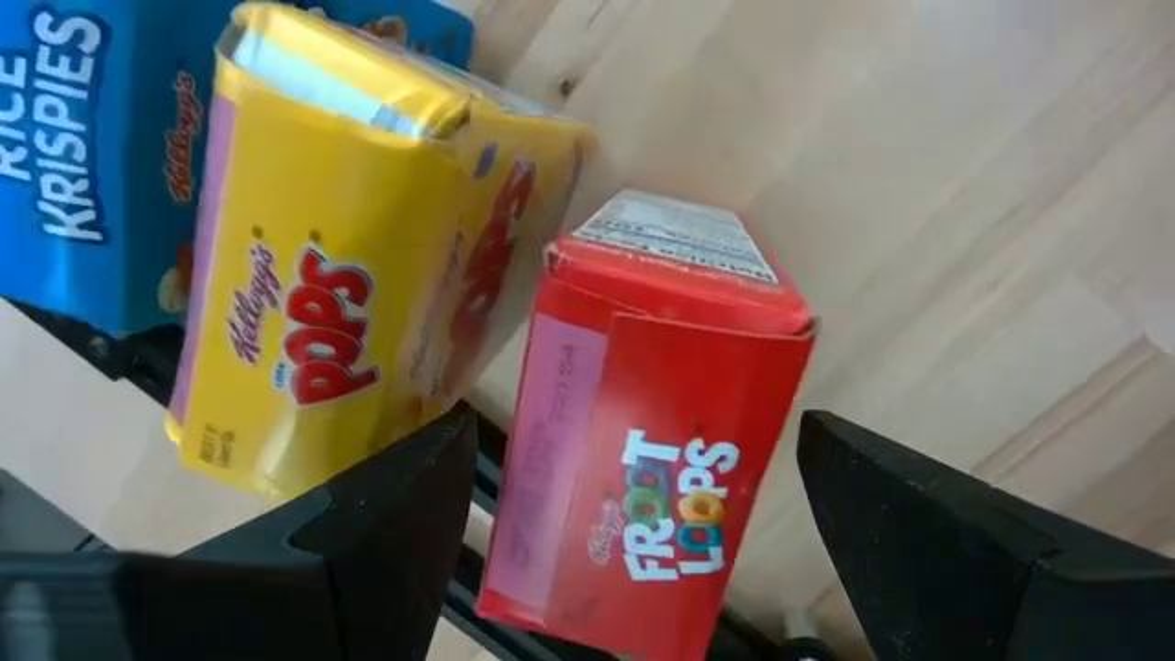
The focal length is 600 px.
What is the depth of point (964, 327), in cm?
19.4
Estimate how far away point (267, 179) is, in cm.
8.2
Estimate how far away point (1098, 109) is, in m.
0.17
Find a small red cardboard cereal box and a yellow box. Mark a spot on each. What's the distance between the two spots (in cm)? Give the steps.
Small red cardboard cereal box: pixel (674, 324), depth ≈ 8.6 cm
Yellow box: pixel (369, 219), depth ≈ 8.5 cm
Gap across the image ≈ 4.6 cm
Depth gap = 8.6 - 8.5 = 0.1 cm
Total distance = sqrt(gap across the image^2 + depth gap^2) = sqrt(4.6^2 + 0.1^2) = 4.6 cm
